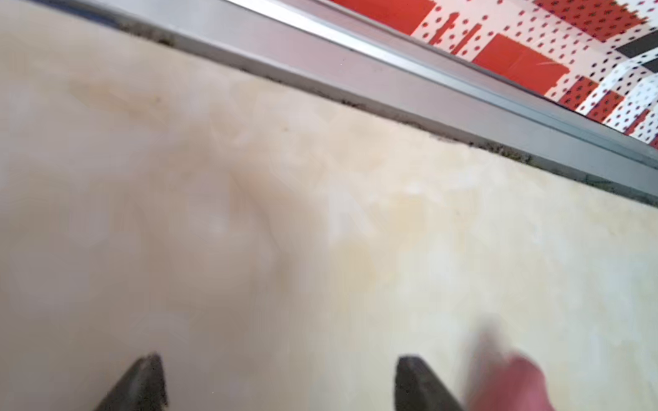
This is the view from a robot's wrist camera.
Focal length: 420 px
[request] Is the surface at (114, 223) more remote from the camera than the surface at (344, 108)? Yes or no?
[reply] no
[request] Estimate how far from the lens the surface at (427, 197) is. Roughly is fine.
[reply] Approximately 18 centimetres.
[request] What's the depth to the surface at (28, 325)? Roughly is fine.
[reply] 9 centimetres, roughly.
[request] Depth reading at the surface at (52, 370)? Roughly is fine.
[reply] Its depth is about 9 centimetres.
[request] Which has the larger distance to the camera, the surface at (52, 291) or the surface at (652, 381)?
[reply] I think the surface at (652, 381).
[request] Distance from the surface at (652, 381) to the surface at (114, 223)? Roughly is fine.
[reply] ~25 centimetres
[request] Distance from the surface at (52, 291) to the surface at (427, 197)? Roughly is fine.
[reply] They're about 13 centimetres apart.
